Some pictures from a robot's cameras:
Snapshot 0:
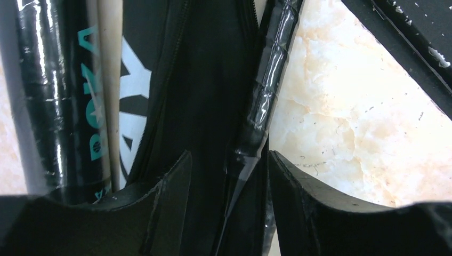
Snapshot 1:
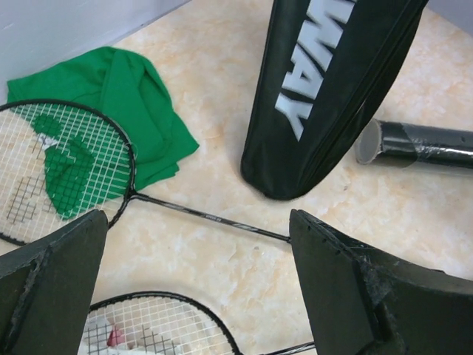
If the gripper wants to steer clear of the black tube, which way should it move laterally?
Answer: left
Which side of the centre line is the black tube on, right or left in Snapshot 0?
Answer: left
